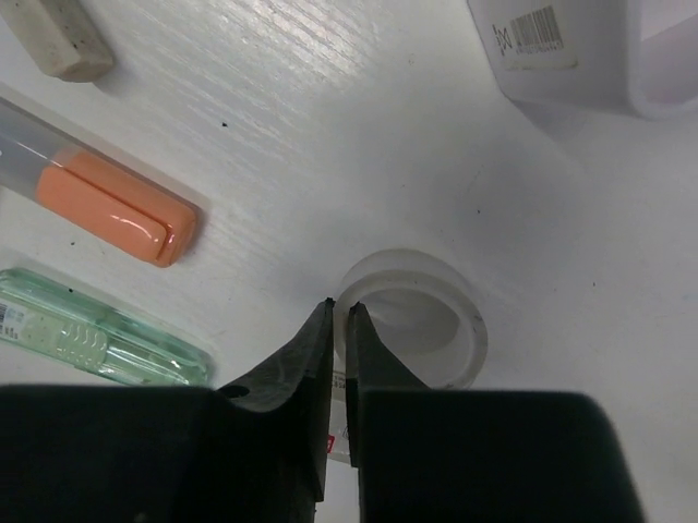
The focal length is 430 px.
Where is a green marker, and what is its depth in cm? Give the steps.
Pixel: (98, 332)
Edges: (88, 372), (112, 308)
Size in the image = sqrt((112 - 88)^2 + (372 - 308)^2) = 68 px
Real size ≈ 2.5 cm
Depth = focal length * real size / size in the image = 430 * 2.5 / 68 = 15.8 cm
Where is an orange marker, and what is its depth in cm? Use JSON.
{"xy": [109, 207], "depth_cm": 13.2}
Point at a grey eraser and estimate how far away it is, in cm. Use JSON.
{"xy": [61, 39], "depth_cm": 11.5}
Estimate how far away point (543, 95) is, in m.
0.099
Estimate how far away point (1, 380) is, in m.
0.176
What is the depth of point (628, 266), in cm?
15.2
